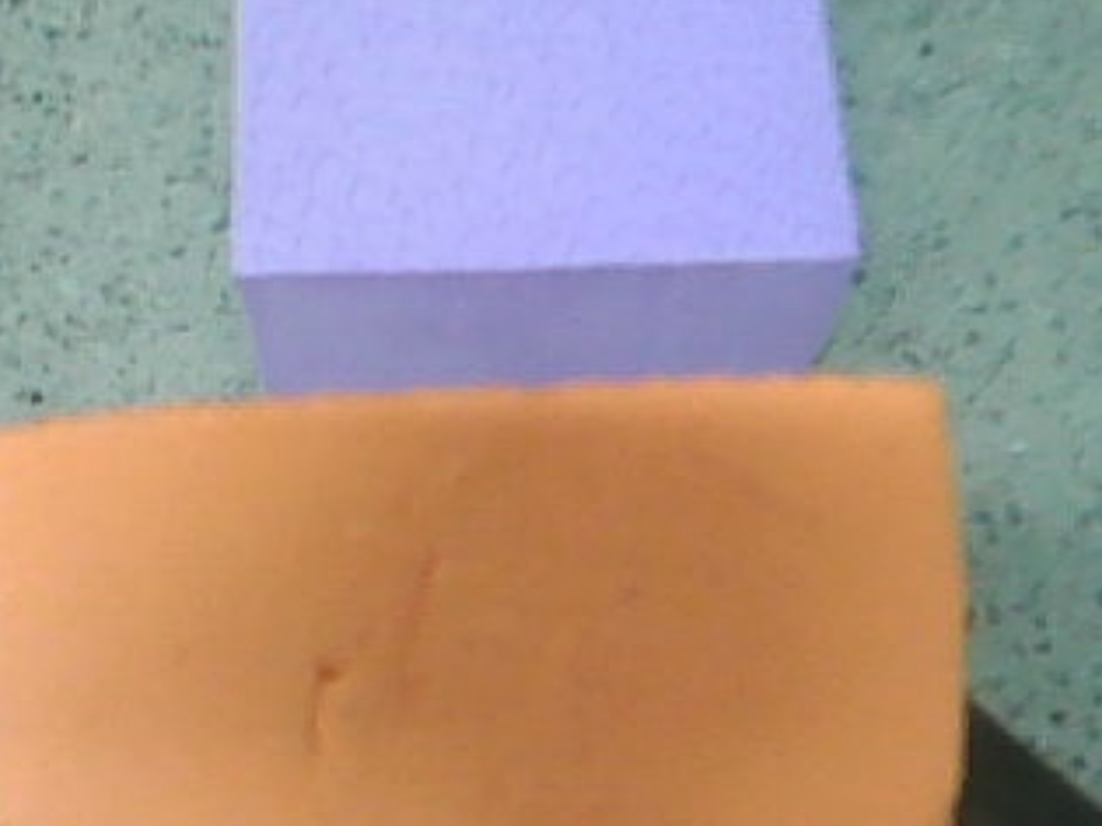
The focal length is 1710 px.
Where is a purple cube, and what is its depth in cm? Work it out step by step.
Position in the image: (544, 117)
Opposite edges: (239, 90), (833, 77)
Apparent size = √((833 - 239)² + (90 - 77)²) = 594 px
Real size ≈ 5.9 cm
Distance = focal length · real size / apparent size = 1710 · 5.9 / 594 = 17.0 cm
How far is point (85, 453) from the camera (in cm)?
9.5
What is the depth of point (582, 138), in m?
0.168
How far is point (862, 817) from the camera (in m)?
0.094
